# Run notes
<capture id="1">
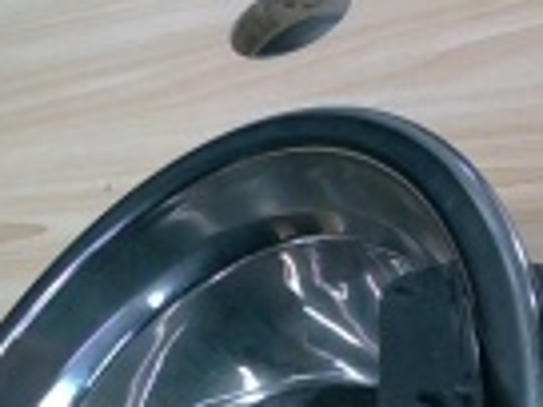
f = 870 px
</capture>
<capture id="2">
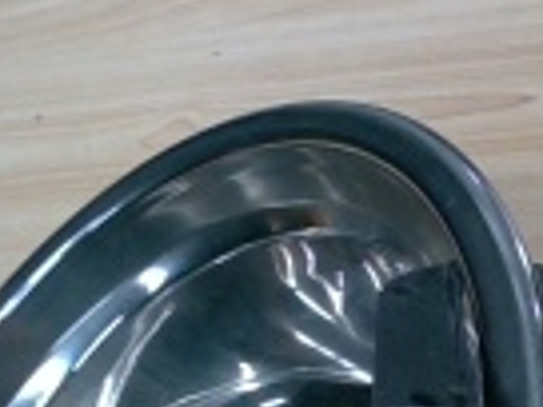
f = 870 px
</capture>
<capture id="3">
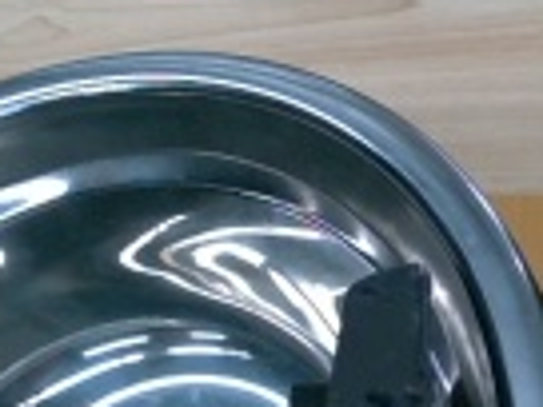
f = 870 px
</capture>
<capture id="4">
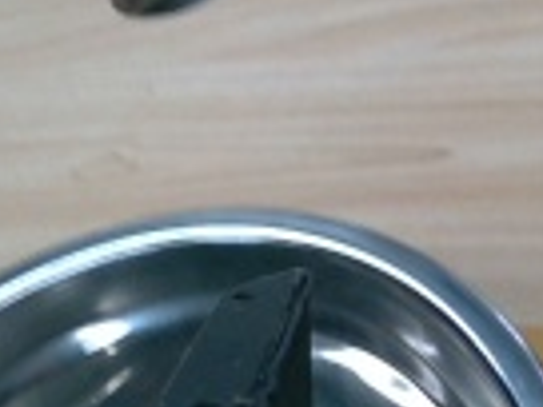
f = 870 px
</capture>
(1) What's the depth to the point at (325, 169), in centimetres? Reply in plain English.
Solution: Its depth is about 24.0 cm.
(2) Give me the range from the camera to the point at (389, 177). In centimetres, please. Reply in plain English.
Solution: Roughly 23.0 cm from the viewpoint.
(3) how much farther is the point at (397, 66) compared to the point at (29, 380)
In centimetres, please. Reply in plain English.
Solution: The gap is 9.3 cm.
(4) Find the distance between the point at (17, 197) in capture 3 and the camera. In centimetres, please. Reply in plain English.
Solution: 13.8 cm from the camera.
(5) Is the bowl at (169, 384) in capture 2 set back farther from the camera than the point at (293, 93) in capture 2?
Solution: no
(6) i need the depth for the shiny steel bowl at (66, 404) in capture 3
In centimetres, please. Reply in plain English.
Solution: 15.4 cm.
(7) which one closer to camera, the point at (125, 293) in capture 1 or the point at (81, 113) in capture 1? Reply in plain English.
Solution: The point at (125, 293) in capture 1, by the look of it.
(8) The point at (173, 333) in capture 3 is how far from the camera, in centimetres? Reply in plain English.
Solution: 15.3 cm from the camera.
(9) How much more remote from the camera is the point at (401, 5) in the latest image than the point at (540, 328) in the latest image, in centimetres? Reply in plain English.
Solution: About 10.4 cm further away.
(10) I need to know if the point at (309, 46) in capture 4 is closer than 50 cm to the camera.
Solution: yes
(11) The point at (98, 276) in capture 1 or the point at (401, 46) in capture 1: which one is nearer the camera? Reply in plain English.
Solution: The point at (98, 276) in capture 1 is nearer the lens.
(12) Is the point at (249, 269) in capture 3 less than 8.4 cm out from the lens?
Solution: no
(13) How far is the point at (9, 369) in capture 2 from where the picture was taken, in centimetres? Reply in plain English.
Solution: Looks like 17.7 cm.
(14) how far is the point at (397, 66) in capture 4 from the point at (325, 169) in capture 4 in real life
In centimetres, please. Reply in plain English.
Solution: 4.5 cm
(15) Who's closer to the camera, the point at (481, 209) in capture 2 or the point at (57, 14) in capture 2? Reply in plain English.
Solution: The point at (481, 209) in capture 2 is nearer the lens.
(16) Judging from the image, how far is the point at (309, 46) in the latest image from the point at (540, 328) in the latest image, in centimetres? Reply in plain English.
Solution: approx 13.6 cm
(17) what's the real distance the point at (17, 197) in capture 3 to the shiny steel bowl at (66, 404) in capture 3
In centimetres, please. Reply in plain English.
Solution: Around 3.9 cm.
